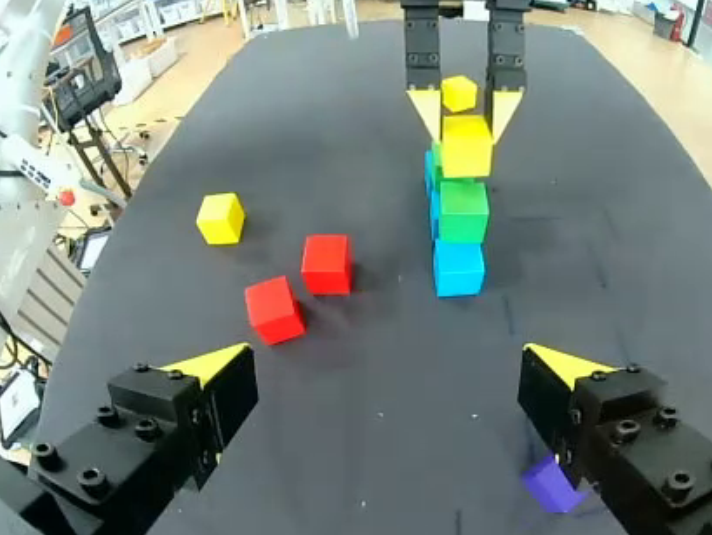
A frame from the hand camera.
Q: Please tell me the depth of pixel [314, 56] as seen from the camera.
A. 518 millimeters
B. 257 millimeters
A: A
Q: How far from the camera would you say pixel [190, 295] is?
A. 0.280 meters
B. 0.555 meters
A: A
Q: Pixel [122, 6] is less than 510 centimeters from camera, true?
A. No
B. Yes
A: B
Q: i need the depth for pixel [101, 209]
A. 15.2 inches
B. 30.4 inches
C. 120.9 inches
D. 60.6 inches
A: D
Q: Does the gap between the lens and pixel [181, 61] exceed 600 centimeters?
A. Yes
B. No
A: B
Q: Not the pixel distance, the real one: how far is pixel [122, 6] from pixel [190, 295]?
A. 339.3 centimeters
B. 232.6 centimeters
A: A
